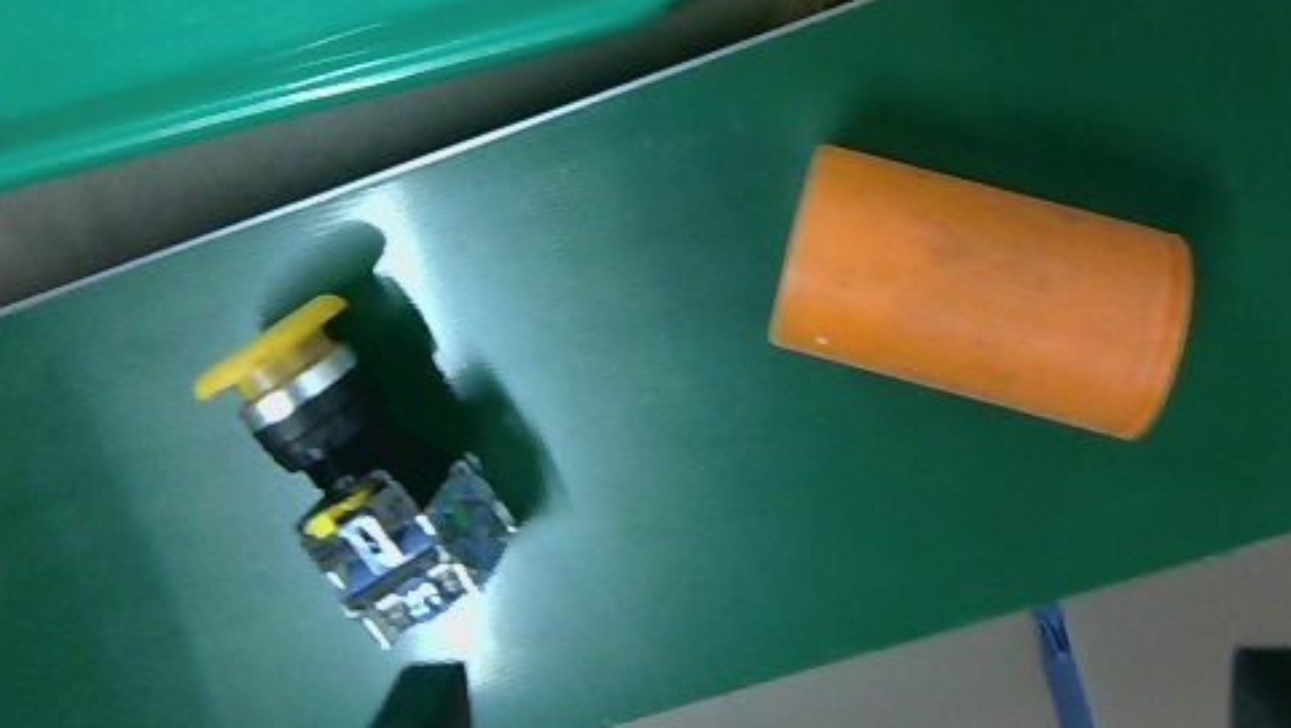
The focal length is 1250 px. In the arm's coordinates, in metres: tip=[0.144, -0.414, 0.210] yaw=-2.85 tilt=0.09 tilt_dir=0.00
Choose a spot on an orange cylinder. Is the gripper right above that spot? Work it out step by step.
Orange cylinder: at (1023, 302)
Where the gripper would land: (853, 425)
Gap right in the picture ≈ 0.035 m
Gap up in the picture ≈ 0.036 m
Picture right, in the arm's axes = (cos(yaw), sin(yaw)) = (cos(-2.85), sin(-2.85)) = (-0.958, -0.287)
Picture up, in the arm's axes = (-sin(yaw), cos(yaw)) = (0.287, -0.958)
Move = gap right × picture right + gap up × picture up = 0.035 × (-0.958, -0.287) + 0.036 × (0.287, -0.958) = (-0.023, -0.045) m
Target = tip + move = (0.144, -0.414) + (-0.023, -0.045) = (0.121, -0.459) m
Length of the move = √((-0.023)² + (-0.045)²) = 0.051 m
Lined up (within 0.02 m)? 0.051 ≥ 0.02, so no
